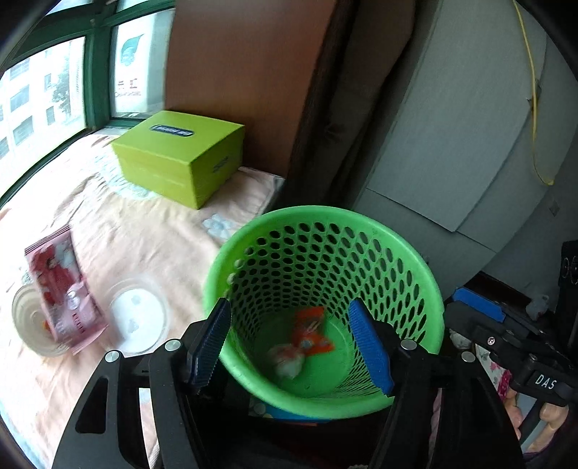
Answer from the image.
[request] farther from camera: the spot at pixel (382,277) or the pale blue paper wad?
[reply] no pale blue paper wad in this image
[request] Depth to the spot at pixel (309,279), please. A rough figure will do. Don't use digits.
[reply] sixteen inches
